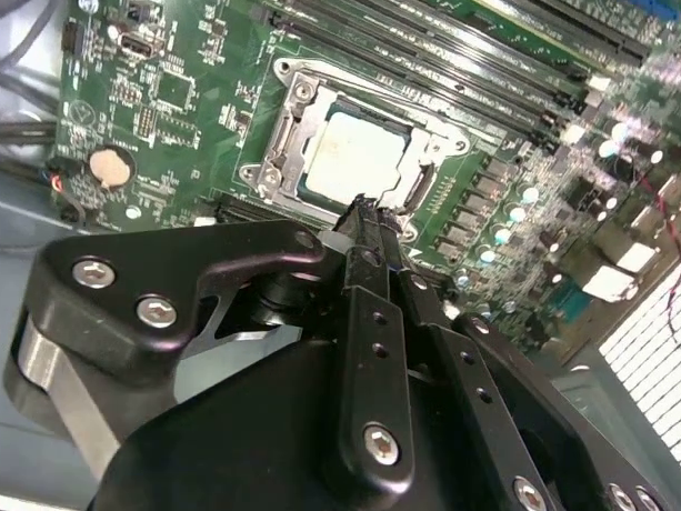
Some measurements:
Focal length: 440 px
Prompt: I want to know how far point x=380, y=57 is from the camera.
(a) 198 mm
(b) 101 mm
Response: a

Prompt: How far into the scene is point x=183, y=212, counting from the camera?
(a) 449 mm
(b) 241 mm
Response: b

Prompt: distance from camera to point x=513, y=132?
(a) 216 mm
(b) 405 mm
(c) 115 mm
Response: a

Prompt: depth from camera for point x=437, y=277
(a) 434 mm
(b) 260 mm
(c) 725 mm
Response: b

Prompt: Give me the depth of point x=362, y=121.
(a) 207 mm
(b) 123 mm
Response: a

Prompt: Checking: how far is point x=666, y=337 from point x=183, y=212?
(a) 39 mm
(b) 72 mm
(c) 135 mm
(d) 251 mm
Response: d

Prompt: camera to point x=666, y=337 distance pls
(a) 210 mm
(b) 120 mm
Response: a

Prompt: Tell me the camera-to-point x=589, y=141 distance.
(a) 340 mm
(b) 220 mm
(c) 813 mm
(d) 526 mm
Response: b

